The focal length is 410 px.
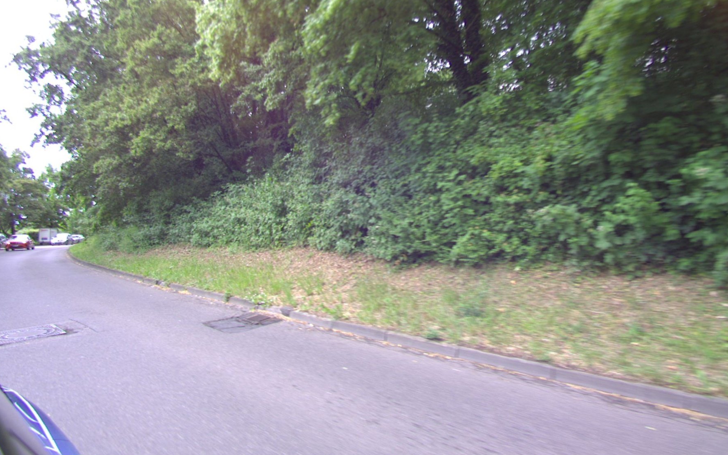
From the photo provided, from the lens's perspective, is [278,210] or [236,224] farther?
[236,224]

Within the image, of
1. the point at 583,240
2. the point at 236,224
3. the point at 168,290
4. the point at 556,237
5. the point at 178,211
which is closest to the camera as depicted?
the point at 583,240

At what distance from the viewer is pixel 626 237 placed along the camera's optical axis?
5.24m

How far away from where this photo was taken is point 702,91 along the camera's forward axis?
486 centimetres

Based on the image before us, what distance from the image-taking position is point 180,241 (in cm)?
1644

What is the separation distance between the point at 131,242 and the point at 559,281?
744 inches

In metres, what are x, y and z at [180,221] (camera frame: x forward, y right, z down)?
(16.89, -7.58, -0.25)

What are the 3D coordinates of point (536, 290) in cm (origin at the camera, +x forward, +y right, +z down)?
(544, 229, 81)

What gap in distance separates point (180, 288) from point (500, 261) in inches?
289

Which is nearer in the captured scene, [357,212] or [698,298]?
[698,298]

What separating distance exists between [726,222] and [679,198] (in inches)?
21.9

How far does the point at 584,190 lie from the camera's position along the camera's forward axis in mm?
5655

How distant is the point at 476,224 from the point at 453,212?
0.50m

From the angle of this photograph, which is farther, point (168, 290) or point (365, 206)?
point (168, 290)

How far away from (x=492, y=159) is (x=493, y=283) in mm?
1834

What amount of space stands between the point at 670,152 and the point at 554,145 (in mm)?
1500

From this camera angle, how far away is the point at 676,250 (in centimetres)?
501

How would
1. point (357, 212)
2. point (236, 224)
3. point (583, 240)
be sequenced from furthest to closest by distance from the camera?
point (236, 224) > point (357, 212) > point (583, 240)

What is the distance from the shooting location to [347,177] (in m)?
9.35

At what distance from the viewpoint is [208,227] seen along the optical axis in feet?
46.7

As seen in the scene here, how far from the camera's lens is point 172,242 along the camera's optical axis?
16.6 meters

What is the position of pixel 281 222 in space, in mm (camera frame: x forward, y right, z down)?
(11021, -2251, -135)

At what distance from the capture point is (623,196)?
5.15 metres
